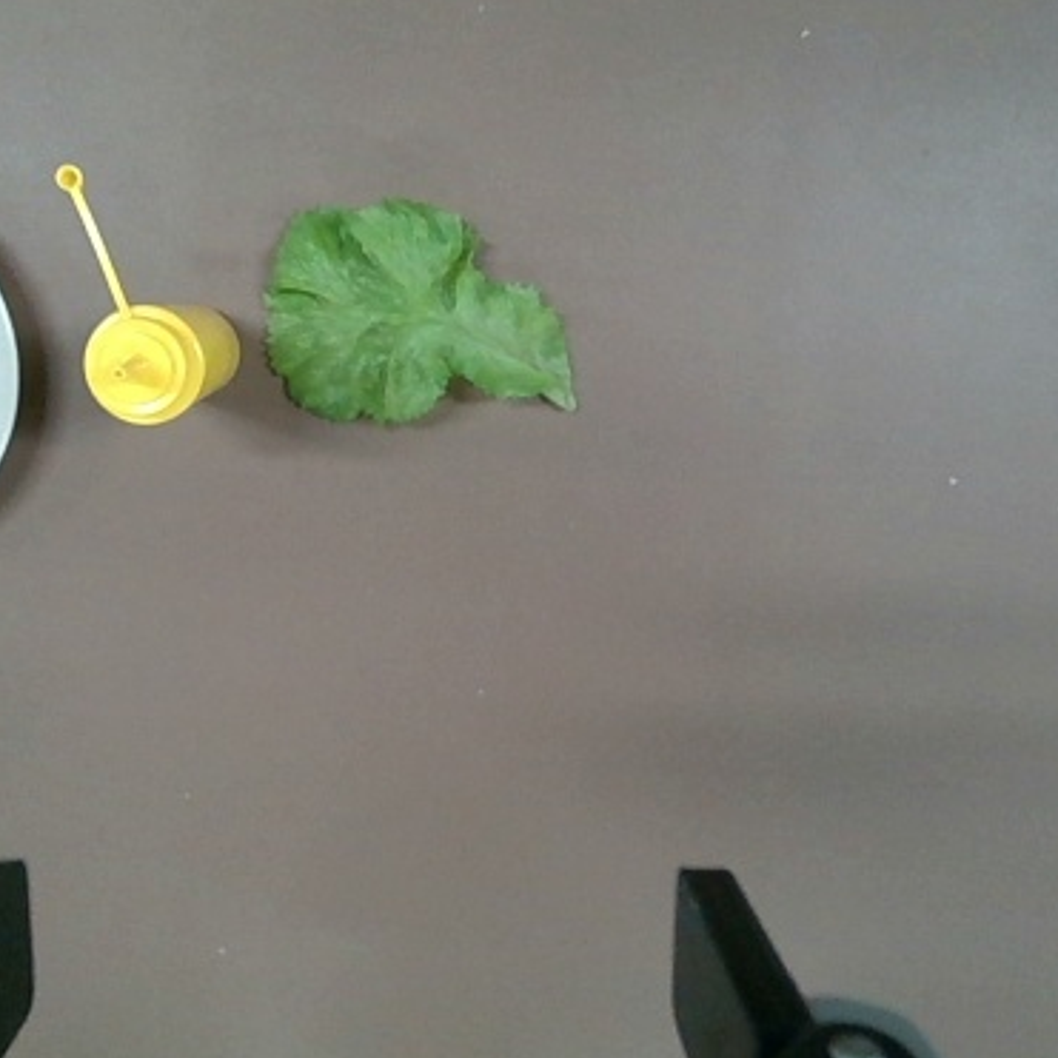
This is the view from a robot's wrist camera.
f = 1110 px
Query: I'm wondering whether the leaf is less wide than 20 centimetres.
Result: yes
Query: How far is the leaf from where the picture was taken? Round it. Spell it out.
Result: fifty-seven centimetres
